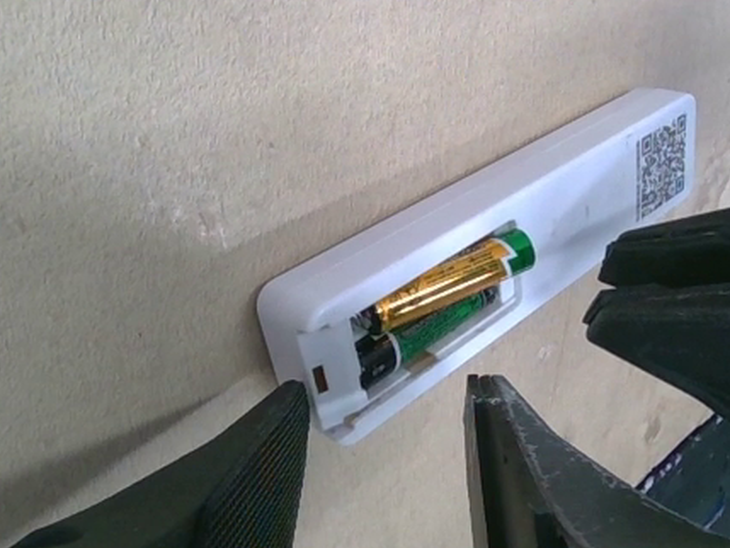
less depth (pixel (116, 370) vs pixel (676, 48)) ... pixel (116, 370)
pixel (691, 119) depth from viewpoint ... 8.4 inches
estimated 3D distance, pixel (676, 48) to pixel (691, 119) ... 1.5 inches
depth excess of pixel (608, 126) over pixel (363, 45) ... 1.7 inches
